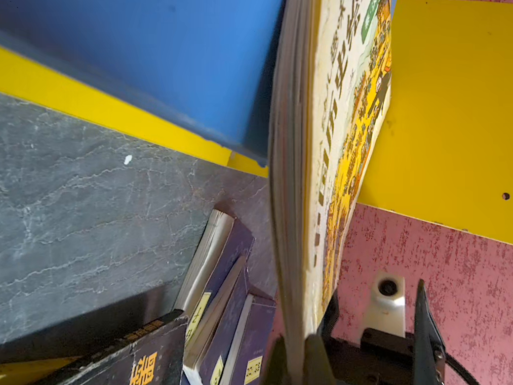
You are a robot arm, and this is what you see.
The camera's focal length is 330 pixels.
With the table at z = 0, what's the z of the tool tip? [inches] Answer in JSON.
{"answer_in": 6.7}
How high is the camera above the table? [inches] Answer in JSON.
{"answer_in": 7.4}
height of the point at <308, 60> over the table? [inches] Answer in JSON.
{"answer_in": 6.2}
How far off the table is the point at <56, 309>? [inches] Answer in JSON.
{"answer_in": 0.0}
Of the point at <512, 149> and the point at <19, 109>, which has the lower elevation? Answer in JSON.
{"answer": "point at <19, 109>"}
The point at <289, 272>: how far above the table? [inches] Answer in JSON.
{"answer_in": 6.5}
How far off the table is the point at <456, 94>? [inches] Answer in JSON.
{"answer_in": 8.5}
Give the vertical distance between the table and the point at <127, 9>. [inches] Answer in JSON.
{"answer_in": 5.8}
